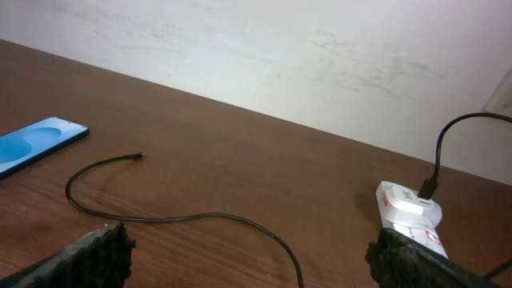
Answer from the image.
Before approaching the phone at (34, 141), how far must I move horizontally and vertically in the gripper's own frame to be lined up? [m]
left 0.313, down 0.078
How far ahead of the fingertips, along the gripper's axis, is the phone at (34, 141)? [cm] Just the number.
25.9
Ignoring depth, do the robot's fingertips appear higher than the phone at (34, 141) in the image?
no
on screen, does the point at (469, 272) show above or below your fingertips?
below
